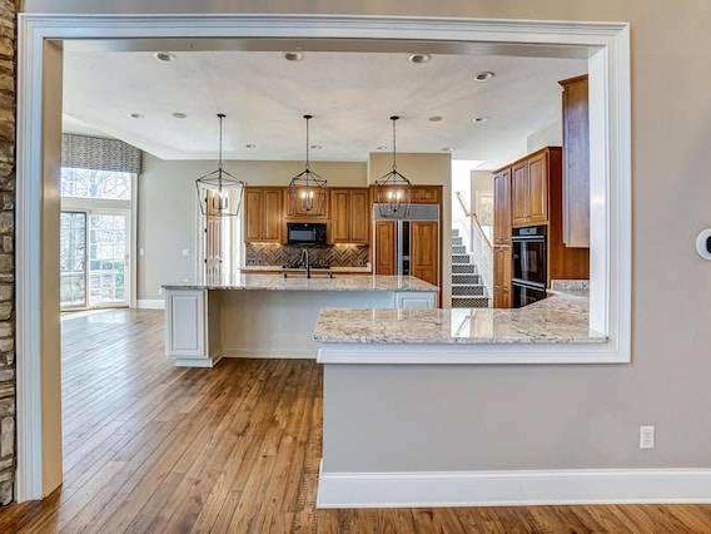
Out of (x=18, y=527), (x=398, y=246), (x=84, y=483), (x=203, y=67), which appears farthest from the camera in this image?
(x=398, y=246)

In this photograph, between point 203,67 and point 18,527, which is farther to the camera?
point 203,67

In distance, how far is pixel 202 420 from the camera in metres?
2.88

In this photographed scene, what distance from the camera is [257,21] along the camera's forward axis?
1886 millimetres

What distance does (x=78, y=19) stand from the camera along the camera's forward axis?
6.17 ft

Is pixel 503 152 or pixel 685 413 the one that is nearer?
pixel 685 413

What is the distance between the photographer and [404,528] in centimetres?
175

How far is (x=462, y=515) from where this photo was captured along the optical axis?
6.04ft

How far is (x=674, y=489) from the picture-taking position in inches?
77.4

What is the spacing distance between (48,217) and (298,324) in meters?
2.84

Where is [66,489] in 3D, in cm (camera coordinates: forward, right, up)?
(202, -149, -115)

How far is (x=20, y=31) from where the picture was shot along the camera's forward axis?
187 cm

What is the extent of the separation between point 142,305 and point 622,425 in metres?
8.23

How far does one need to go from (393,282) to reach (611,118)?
2810 mm

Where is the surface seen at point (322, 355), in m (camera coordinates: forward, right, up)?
(1.85, -0.16, -0.41)

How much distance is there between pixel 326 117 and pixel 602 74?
3635mm

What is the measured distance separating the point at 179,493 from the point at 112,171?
7444 mm

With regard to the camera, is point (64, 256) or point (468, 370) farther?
point (64, 256)

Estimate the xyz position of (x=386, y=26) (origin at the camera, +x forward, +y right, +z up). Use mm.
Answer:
(1903, 146, 1150)

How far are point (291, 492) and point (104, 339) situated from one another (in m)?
4.52

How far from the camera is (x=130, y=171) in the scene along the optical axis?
7.71m

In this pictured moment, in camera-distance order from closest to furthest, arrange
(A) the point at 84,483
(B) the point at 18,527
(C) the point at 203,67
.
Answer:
(B) the point at 18,527, (A) the point at 84,483, (C) the point at 203,67

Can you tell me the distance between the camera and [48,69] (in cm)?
192
